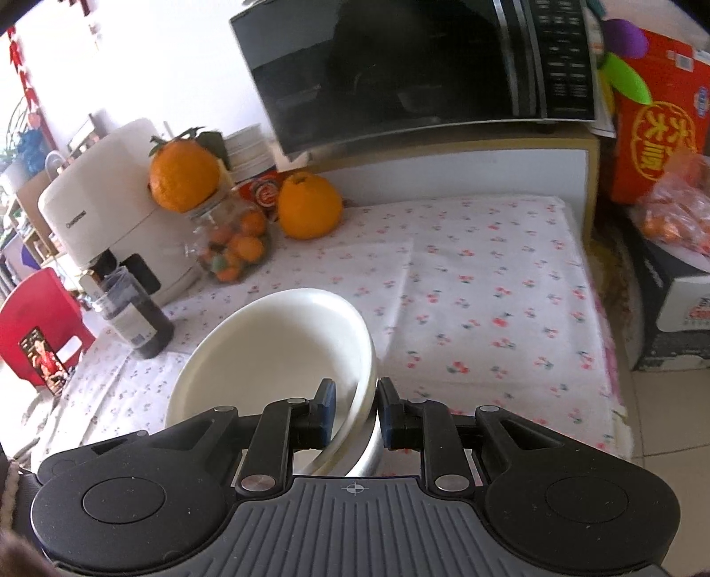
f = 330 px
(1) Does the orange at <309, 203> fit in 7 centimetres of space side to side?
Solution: No.
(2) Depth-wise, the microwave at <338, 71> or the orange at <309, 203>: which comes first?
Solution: The microwave is closer.
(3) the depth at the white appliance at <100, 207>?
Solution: Approximately 35.0 centimetres.
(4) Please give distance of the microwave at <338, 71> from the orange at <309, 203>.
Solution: Around 18.5 centimetres.
